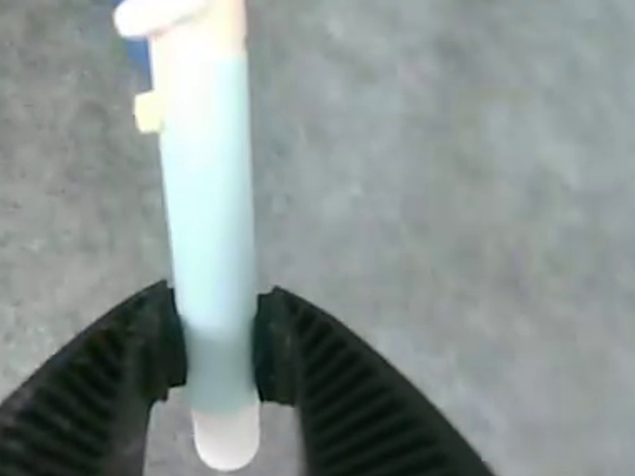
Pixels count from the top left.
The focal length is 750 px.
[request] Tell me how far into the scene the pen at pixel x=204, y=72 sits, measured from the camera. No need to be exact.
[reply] about 11 centimeters
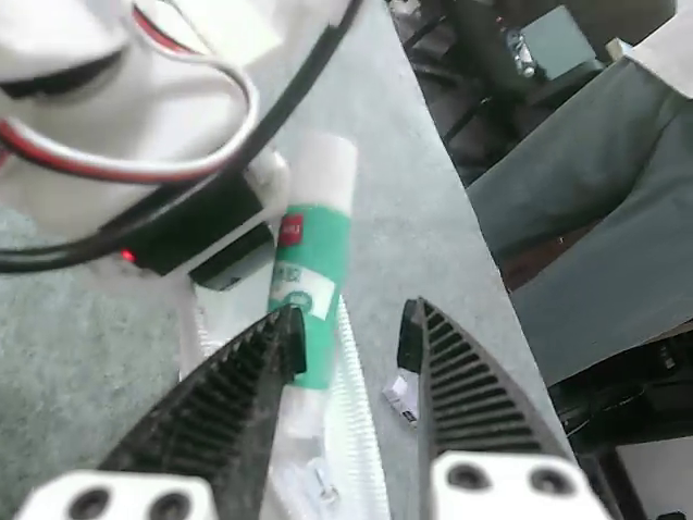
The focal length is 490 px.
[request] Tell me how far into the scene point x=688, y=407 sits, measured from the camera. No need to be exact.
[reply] about 136 centimeters
